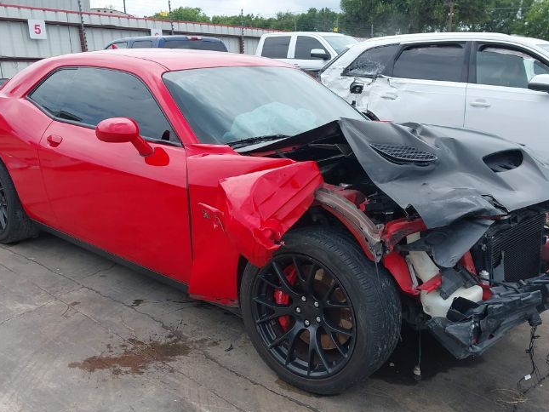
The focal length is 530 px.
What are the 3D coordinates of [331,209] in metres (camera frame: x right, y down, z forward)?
(0.26, 0.02, 2.38)

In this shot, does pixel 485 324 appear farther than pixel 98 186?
No

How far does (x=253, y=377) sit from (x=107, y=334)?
101 centimetres

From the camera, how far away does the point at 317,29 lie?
6685 cm

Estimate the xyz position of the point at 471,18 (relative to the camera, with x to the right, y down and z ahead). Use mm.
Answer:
(19074, -18182, 51767)

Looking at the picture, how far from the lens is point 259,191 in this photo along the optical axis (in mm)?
2256

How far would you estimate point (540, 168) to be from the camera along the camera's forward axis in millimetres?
2970

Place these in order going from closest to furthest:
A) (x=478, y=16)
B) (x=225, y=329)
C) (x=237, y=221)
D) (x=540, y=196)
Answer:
(x=237, y=221)
(x=540, y=196)
(x=225, y=329)
(x=478, y=16)

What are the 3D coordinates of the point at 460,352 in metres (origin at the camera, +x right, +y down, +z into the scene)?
(0.79, 0.62, 2.22)

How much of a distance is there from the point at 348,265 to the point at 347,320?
384mm

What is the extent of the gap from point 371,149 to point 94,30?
65.4 ft

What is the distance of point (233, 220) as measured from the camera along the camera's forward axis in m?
2.23

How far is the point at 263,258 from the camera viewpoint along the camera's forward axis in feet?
7.28

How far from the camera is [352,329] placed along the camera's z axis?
2.38m

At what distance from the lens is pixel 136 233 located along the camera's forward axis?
3.27 metres

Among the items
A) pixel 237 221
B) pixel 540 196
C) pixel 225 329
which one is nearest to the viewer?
pixel 237 221

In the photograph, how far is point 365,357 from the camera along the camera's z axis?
2.34 m

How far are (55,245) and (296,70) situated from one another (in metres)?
2.59

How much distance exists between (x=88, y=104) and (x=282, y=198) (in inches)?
79.8

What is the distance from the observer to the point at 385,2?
55.2 meters

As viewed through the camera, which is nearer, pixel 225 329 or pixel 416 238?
pixel 416 238

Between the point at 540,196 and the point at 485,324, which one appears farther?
the point at 540,196

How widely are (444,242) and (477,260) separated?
15.8 inches
